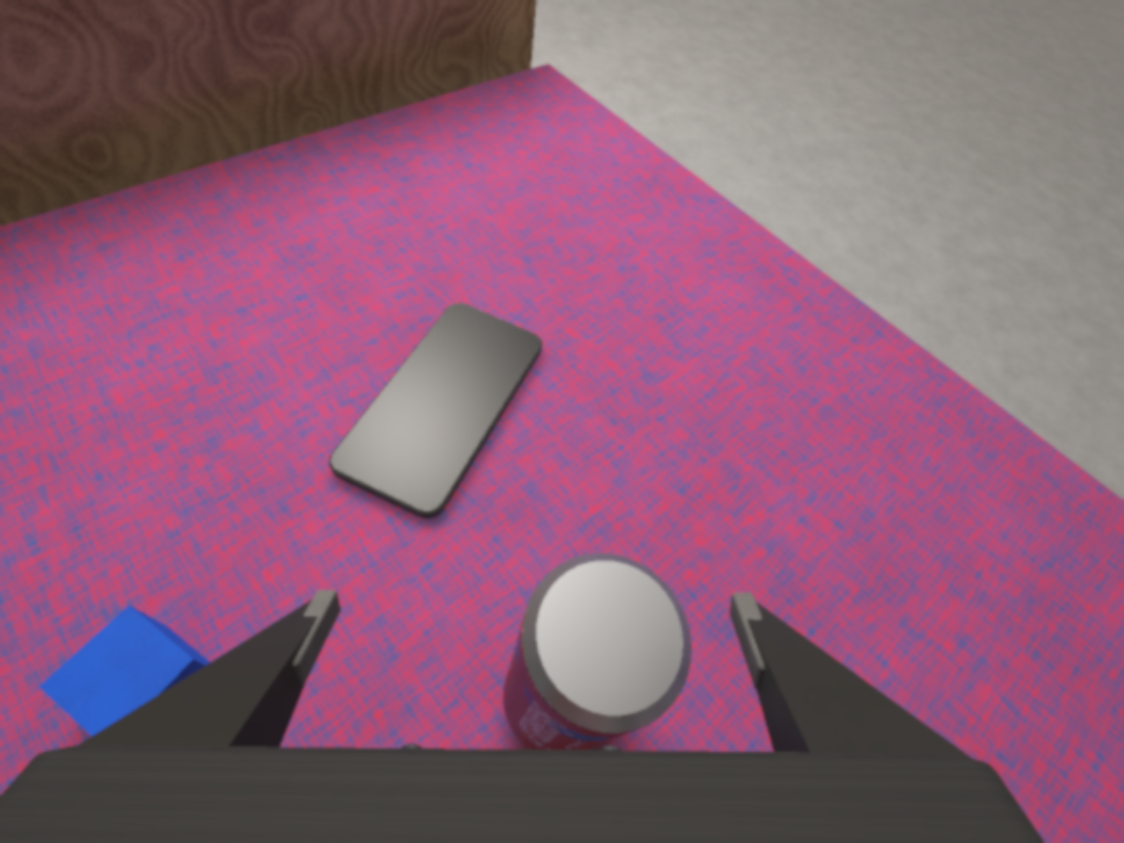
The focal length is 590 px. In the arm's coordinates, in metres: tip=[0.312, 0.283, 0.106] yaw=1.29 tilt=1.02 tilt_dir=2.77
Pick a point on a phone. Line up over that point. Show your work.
Phone: pixel (438, 411)
Spot straight below the gripper: (528, 619)
Offset right in the image ≈ -0.051 m
Offset up in the image ≈ 0.153 m
Image right, in the arm's axes = (cos(yaw), sin(yaw)) = (cos(1.29), sin(1.29)) = (0.277, 0.961)
Image up, in the arm's axes = (-sin(yaw), cos(yaw)) = (-0.961, 0.277)
Move = offset right × image right + offset up × image up = -0.051 × (0.277, 0.961) + 0.153 × (-0.961, 0.277) = (-0.161, -0.007) m
Target = tip + move = (0.312, 0.283) + (-0.161, -0.007) = (0.151, 0.276) m
Distance to move = √((-0.161)² + (-0.007)²) = 0.161 m
Lined up already (within 0.02 m)? 0.161 ≥ 0.02, so no
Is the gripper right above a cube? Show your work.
Cube: pixel (122, 670)
Spot straight below the gripper: (528, 619)
Offset right in the image ≈ -0.157 m
Offset up in the image ≈ -0.003 m
Image right, in the arm's axes = (cos(yaw), sin(yaw)) = (cos(1.29), sin(1.29)) = (0.277, 0.961)
Image up, in the arm's axes = (-sin(yaw), cos(yaw)) = (-0.961, 0.277)
Move = offset right × image right + offset up × image up = -0.157 × (0.277, 0.961) + (-0.003) × (-0.961, 0.277) = (-0.041, -0.152) m
Target = tip + move = (0.312, 0.283) + (-0.041, -0.152) = (0.271, 0.131) m
Distance to move = √((-0.041)² + (-0.152)²) = 0.157 m
Lined up (within 0.02 m)? 0.157 ≥ 0.02, so no
